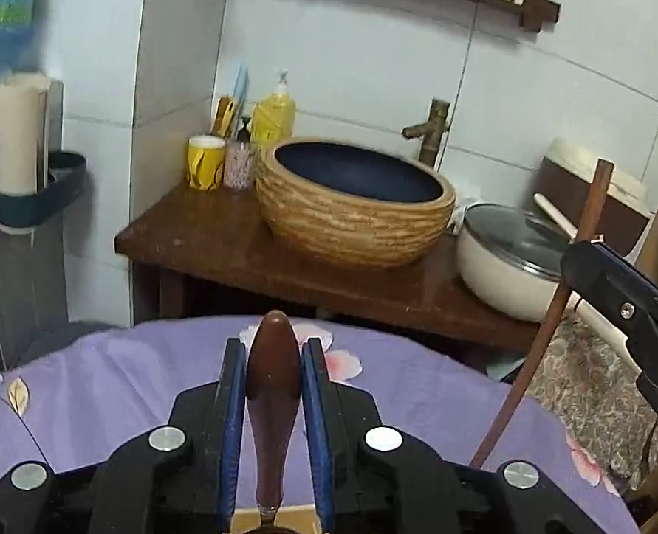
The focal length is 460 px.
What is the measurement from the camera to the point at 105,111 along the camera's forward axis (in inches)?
27.55

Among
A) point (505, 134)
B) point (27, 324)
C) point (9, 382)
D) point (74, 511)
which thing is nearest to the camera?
point (74, 511)

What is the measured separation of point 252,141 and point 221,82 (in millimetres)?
210

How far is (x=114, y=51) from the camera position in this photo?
2.122 ft

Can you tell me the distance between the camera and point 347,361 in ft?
1.944

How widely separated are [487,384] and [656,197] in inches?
37.17

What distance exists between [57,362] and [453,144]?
0.969 m

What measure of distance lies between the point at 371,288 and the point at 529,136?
624 mm

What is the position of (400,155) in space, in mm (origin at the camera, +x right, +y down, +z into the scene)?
(182, -274, 1097)

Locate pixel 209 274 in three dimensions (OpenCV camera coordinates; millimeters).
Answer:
(-201, 13, 750)

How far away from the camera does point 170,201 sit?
903mm

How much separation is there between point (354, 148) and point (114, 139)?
0.523m

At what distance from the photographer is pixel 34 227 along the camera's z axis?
597 mm

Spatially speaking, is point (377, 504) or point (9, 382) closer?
point (377, 504)

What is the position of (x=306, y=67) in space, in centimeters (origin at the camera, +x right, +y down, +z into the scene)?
(-4.7, -47.6, 101.4)

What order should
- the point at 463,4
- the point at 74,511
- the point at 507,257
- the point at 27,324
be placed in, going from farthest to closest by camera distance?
the point at 463,4 → the point at 27,324 → the point at 507,257 → the point at 74,511

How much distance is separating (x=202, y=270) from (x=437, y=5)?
0.791 metres

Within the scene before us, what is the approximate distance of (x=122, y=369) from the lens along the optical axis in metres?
0.471

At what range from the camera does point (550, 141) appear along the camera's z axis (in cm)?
103.7

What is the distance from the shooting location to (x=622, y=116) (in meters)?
0.976

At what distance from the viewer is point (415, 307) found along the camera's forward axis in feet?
2.466

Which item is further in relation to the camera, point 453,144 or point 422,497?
point 453,144
